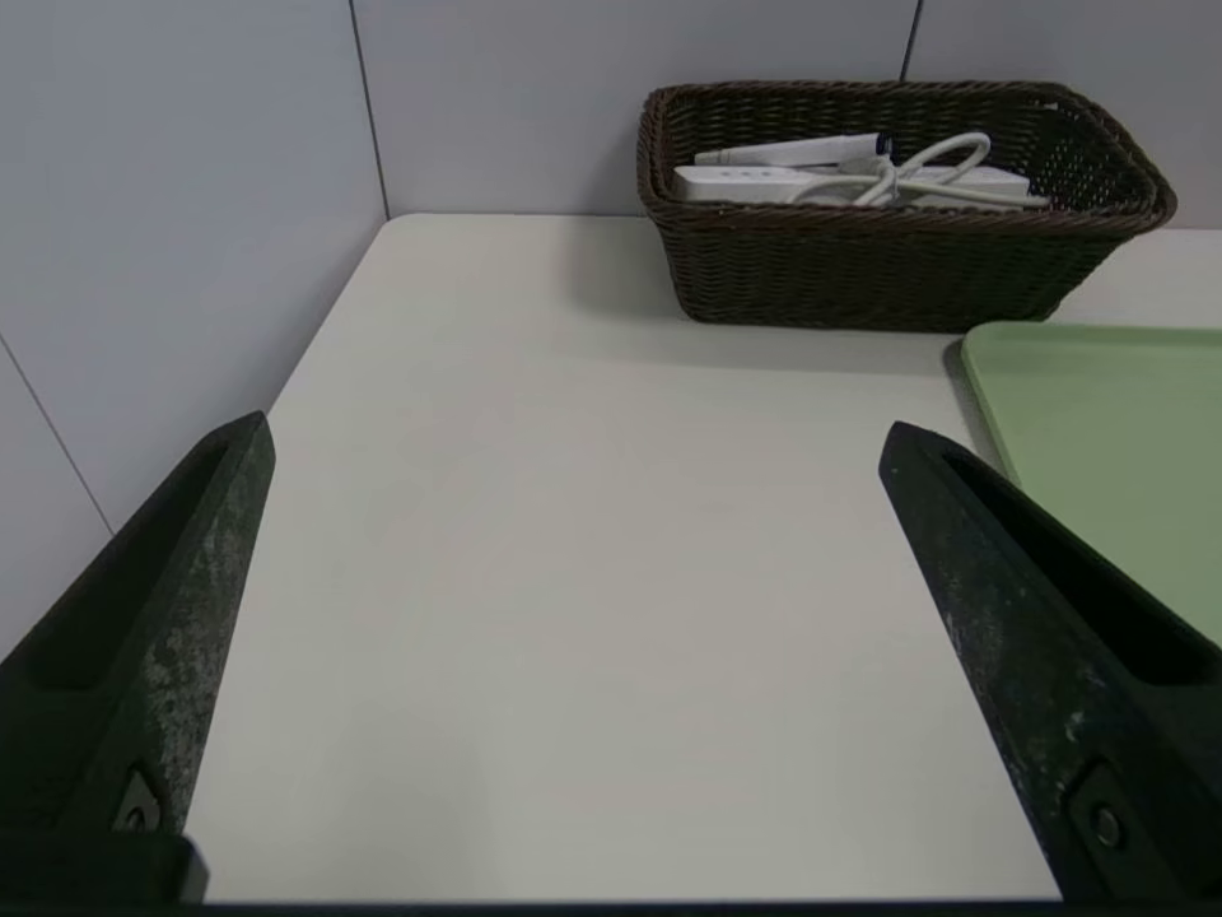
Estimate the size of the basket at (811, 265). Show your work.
True size ≈ 28.2 cm
Edges: (644, 206), (1175, 206)
Size in the image = 1175 - 644 = 531 px
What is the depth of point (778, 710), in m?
0.34
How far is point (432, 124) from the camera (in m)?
0.66
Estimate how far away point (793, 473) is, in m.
0.44
